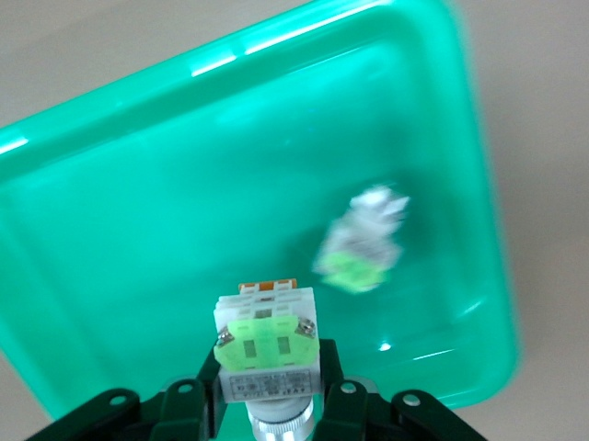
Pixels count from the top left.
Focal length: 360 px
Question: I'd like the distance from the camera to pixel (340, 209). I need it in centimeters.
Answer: 22.7

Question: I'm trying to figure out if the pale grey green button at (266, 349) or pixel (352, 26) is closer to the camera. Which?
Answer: pale grey green button at (266, 349)

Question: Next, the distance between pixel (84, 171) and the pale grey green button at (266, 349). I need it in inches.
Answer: 7.0

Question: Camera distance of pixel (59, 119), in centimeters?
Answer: 20.4

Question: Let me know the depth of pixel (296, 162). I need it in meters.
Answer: 0.217

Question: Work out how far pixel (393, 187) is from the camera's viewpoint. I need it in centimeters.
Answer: 22.0

